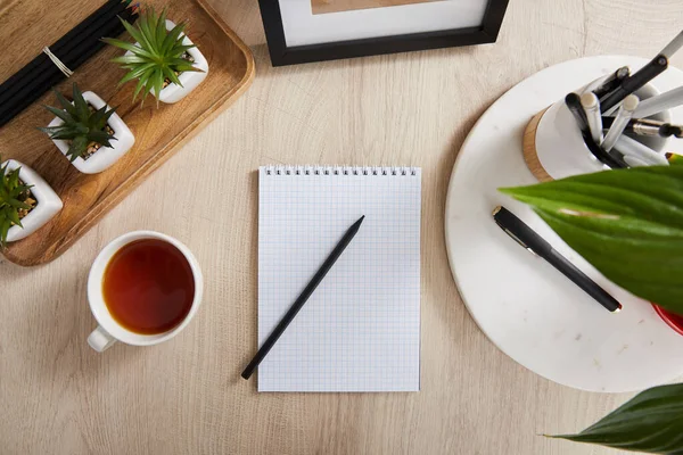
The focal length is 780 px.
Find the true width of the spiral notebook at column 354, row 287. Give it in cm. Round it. The real-world width of the spiral notebook at column 354, row 287 is close to 15cm.
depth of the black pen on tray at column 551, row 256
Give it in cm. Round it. The depth of the black pen on tray at column 551, row 256 is 68cm.
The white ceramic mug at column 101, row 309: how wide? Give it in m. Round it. Side to side, the width of the white ceramic mug at column 101, row 309 is about 0.09m.
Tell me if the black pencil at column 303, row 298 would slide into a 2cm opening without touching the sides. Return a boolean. True
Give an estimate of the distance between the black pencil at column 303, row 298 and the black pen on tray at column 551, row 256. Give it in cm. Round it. The 3D distance between the black pencil at column 303, row 298 and the black pen on tray at column 551, row 256 comes to 22cm.
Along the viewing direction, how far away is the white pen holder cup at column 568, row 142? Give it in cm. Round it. The camera sees the white pen holder cup at column 568, row 142 at a depth of 61cm.
